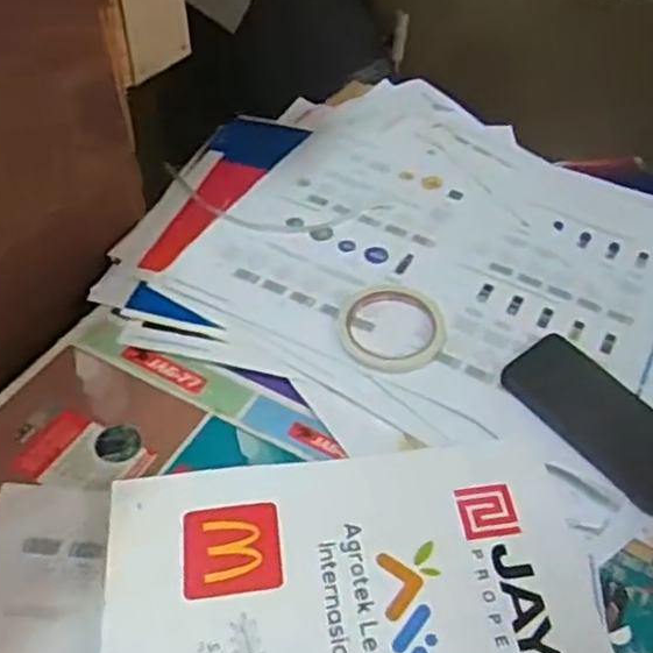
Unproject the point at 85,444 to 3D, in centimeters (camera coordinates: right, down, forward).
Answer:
(-18.7, 9.2, 61.1)

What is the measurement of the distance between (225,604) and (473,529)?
0.176 m

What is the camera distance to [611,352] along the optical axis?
0.668 m

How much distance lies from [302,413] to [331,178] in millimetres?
304

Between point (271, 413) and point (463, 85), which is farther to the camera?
point (463, 85)

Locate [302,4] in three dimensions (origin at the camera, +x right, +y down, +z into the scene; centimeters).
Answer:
(-2.9, -40.8, 96.3)

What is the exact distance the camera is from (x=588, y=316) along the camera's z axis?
27.38 inches

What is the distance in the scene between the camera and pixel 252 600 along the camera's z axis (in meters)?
0.493

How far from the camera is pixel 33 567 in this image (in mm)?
538

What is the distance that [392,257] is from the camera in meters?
0.748

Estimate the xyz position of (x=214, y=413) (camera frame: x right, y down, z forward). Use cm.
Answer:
(-9.2, 7.3, 64.0)

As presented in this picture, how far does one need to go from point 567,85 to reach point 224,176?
135.9cm

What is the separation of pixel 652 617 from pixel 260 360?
1.217 feet

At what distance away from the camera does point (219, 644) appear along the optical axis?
47.0 centimetres

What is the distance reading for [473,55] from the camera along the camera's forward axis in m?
1.802

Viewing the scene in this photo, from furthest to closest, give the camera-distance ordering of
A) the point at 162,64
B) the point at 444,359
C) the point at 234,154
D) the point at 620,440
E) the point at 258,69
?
the point at 258,69, the point at 234,154, the point at 162,64, the point at 444,359, the point at 620,440

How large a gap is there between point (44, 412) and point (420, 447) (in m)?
0.304

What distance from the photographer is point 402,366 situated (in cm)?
65.6

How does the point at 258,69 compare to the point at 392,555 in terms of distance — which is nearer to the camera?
the point at 392,555

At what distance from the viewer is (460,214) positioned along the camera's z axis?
79.5cm

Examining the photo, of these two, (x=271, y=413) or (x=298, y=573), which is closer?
(x=298, y=573)

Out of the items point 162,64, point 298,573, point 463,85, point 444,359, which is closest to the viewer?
point 298,573

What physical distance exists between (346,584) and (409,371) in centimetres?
21.0
